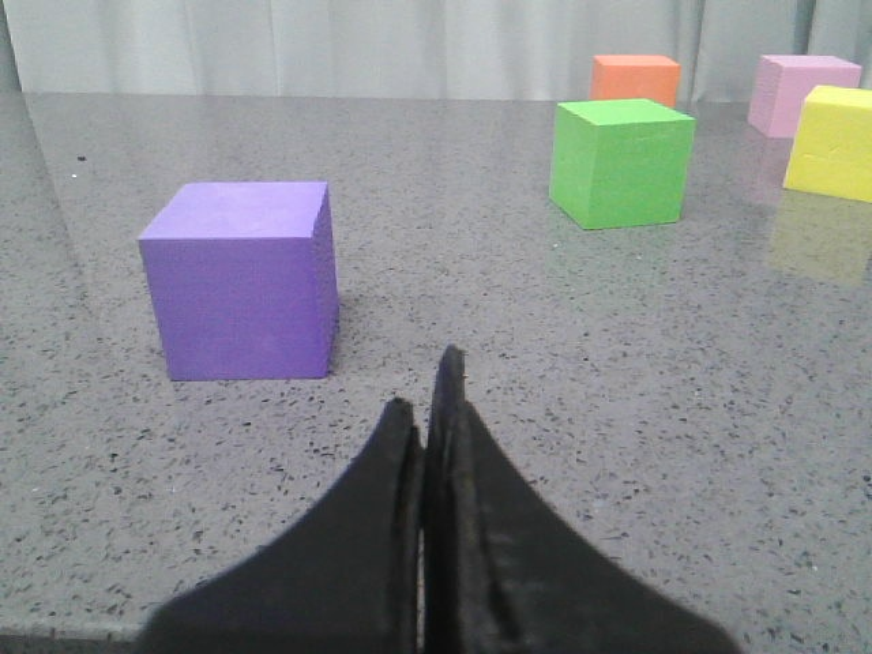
If some code reports x(the green cube at (x=619, y=161)) < x(the purple cube at (x=247, y=279)) for this photo, which way across the image, left or right, does its x-axis run?
A) right
B) left
B

A card covers exactly one half of the image, left or right. Which half must it be if the green cube at (x=619, y=161) is hidden?
A) left
B) right
B

Starting at the middle of the photo, does the path to the purple cube at (x=247, y=279) head towards or away from the right border?
A) away from
B) towards
A

